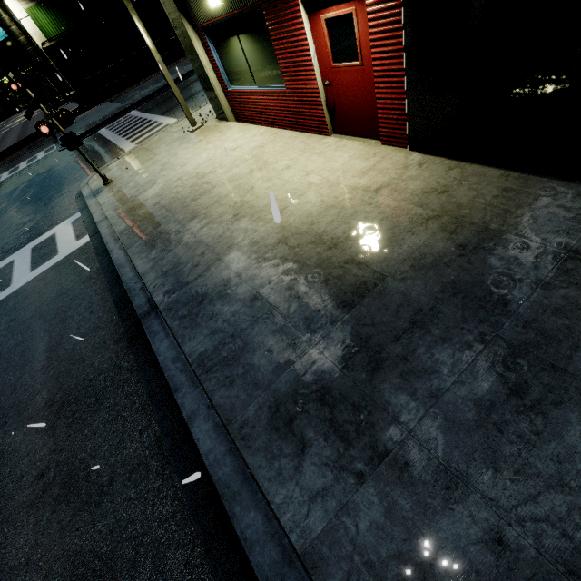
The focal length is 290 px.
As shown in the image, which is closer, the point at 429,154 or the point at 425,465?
the point at 425,465

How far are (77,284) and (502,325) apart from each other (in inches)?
313

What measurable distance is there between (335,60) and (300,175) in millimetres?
2158

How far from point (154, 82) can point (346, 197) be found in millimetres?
30817

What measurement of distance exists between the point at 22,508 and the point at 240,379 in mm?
3121

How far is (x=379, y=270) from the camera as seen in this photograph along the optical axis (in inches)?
143

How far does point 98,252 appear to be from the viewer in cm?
720

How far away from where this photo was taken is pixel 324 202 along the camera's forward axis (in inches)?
196

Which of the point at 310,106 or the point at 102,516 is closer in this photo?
the point at 102,516

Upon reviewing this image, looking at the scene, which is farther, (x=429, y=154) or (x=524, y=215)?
(x=429, y=154)

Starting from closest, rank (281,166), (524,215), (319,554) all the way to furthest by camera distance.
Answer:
(319,554), (524,215), (281,166)

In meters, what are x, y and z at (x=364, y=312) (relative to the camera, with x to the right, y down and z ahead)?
(0.85, 0.26, 3.33)

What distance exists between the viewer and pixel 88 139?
18750 millimetres

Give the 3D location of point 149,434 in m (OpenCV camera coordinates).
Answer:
(-1.74, 1.77, 3.57)

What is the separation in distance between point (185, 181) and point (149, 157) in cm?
389

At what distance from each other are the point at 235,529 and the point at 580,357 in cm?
318

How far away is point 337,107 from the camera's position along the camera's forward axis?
6.18 metres

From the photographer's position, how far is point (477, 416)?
7.74 feet

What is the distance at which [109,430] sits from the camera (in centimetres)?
380

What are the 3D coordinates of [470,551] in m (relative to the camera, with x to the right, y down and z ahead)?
(1.18, 1.72, 1.91)

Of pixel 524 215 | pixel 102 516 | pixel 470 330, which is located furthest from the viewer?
pixel 524 215

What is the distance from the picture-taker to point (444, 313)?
3.01 meters

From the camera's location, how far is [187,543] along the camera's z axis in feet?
8.88
